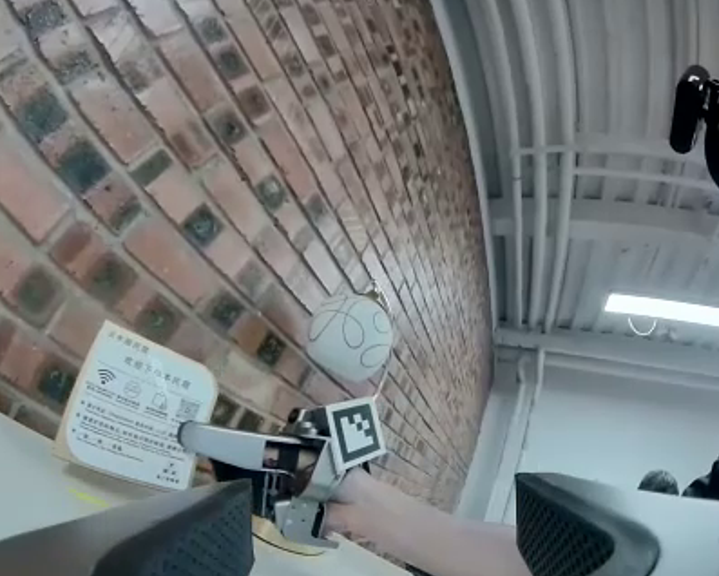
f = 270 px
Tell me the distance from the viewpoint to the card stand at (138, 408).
Judging by eye, the card stand at (138, 408) is 0.6 feet from the camera.
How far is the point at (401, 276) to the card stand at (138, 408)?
As the crow flies, the point at (401, 276) to the card stand at (138, 408) is 2.2 feet.
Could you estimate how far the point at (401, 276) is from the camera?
The distance from the camera to the point at (401, 276) is 2.5 feet.
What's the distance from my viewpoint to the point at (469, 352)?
The camera sees the point at (469, 352) at a depth of 5.2 feet.
